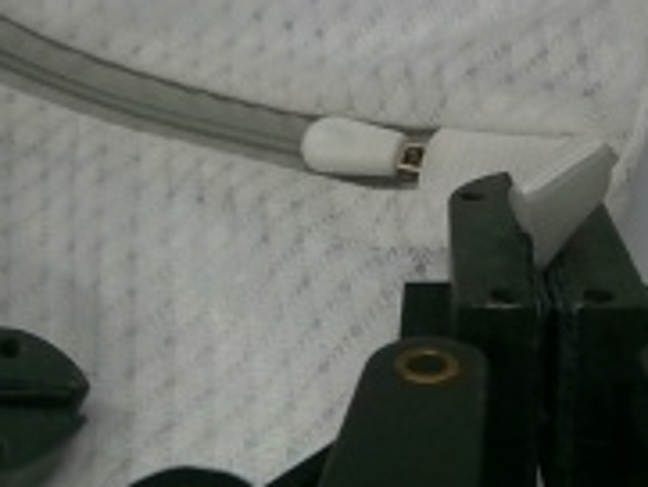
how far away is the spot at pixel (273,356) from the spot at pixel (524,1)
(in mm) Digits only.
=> 84
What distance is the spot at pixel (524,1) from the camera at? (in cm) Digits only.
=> 14.4
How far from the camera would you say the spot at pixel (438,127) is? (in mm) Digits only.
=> 129
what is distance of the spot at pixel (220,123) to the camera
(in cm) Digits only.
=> 14.9
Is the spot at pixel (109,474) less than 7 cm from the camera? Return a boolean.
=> False
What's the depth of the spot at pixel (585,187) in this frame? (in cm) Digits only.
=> 8.9
